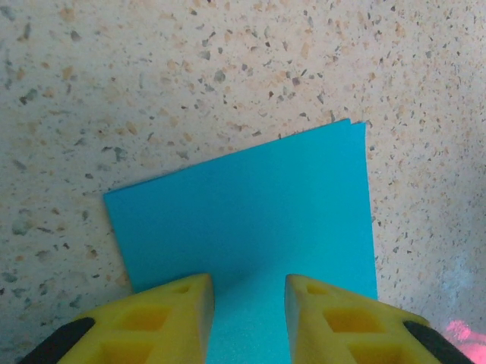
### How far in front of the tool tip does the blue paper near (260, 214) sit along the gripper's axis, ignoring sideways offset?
0.018 m

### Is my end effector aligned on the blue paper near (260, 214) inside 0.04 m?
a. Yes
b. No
a

